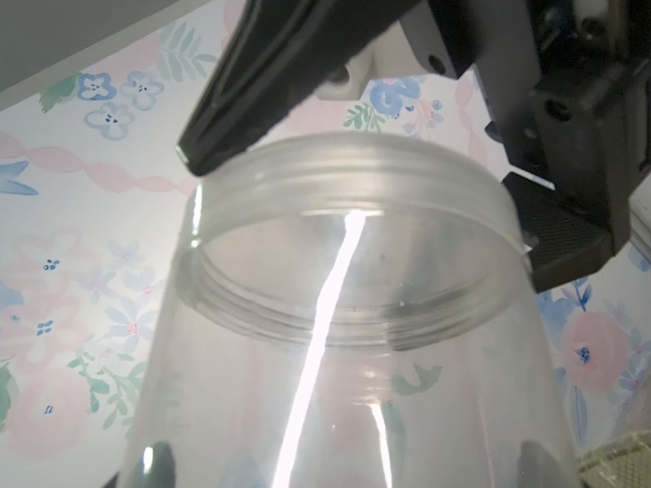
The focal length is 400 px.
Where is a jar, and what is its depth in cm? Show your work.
Position in the image: (349, 430)
Opposite edges: (151, 356), (550, 356)
Size in the image = 550 - 151 = 399 px
True size ≈ 7.6 cm
Depth = focal length × true size / size in the image = 400 × 7.6 / 399 = 7.6 cm
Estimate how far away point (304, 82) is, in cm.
7.1
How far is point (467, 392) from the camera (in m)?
0.070
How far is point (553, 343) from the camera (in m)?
0.667
